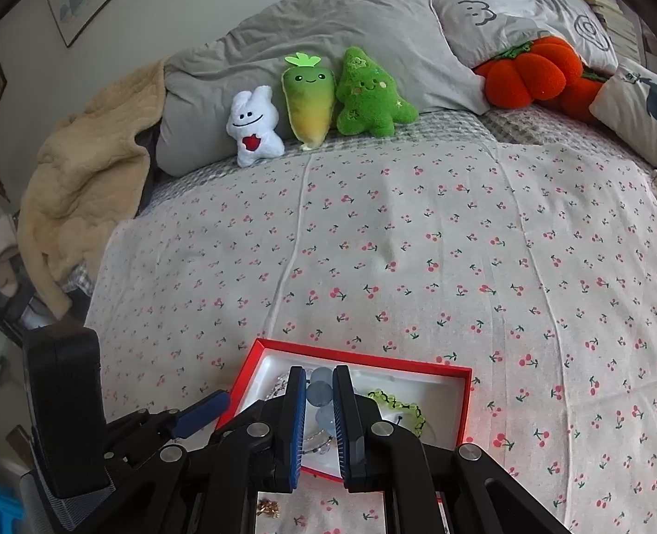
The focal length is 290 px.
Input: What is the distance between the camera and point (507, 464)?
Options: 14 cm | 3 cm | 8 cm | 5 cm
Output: 14 cm
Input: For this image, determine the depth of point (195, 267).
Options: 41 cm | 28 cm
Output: 41 cm
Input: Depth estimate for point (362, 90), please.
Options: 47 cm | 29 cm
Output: 47 cm
